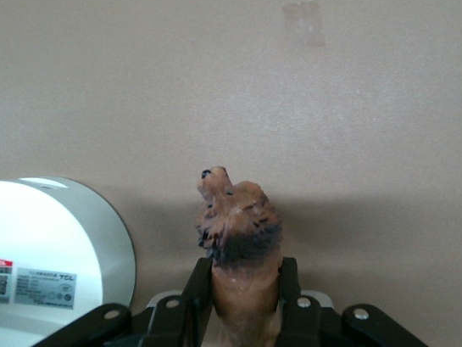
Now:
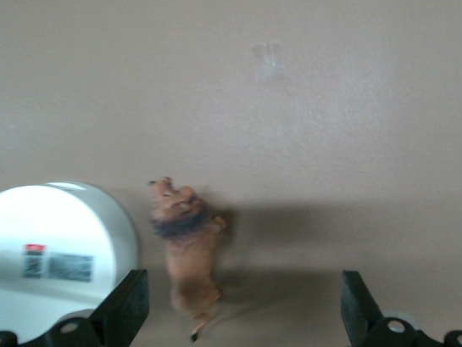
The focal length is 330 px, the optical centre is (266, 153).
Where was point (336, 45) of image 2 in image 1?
[392, 4]
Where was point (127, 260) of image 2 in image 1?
[119, 279]
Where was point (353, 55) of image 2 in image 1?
[414, 17]
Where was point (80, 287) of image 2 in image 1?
[59, 315]
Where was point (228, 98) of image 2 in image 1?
[251, 72]
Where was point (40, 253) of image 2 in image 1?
[5, 270]
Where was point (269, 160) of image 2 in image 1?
[304, 151]
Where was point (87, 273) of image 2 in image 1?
[68, 297]
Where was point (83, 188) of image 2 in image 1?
[64, 186]
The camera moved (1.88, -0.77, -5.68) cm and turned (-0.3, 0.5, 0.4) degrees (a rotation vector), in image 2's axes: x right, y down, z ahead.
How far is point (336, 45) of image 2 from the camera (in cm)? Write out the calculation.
Same point in image 1: (392, 4)
Lens distortion: small
With the camera's turn undone = (392, 4) rotated by (0.3, -0.5, -0.4) degrees = (388, 2)
Shift in x = 388 - 336 = 52 px
Pixels from centre = 388 - 266 = 122 px
Depth = (focal length * move right - pixels from centre * move ahead) / shift = (330 * 1.88 - 122 * (-5.68)) / 52 = (620.4 - (-692.96)) / 52 = 1313.36 / 52 = 25.3 cm
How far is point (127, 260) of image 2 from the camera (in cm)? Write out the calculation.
Same point in image 1: (119, 279)
Lens distortion: small
With the camera's turn undone = (119, 279) rotated by (0.3, -0.5, -0.4) degrees = (117, 279)
Shift in y = 279 - 260 = 19 px
Pixels from centre = 279 - 153 = 126 px
Depth = (focal length * move down - pixels from centre * move ahead) / shift = (330 * (-0.77) - 126 * (-5.68)) / 19 = (-254.1 - (-715.68)) / 19 = 461.58 / 19 = 24.3 cm
